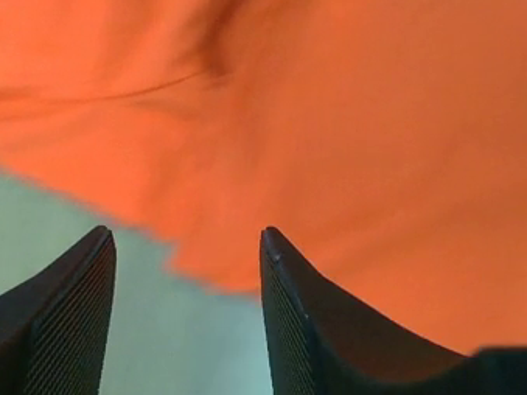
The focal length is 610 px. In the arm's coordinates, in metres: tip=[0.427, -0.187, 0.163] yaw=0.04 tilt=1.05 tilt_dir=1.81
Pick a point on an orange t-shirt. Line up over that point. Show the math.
Orange t-shirt: pixel (408, 50)
Where the gripper would land: (297, 238)
Gap right in the picture ≈ 0.053 m
Gap up in the picture ≈ 0.085 m
Picture right, in the arm's axes = (cos(yaw), sin(yaw)) = (cos(0.04), sin(0.04)) = (0.999, 0.040)
Picture up, in the arm's axes = (-sin(yaw), cos(yaw)) = (-0.040, 0.999)
Move = gap right × picture right + gap up × picture up = 0.053 × (0.999, 0.040) + 0.085 × (-0.040, 0.999) = (0.050, 0.087) m
Goal = tip + move = (0.427, -0.187) + (0.050, 0.087) = (0.477, -0.100) m
Length of the move = √(0.050² + 0.087²) = 0.100 m
Already lined up (within 0.02 m)? 0.100 ≥ 0.02, so no
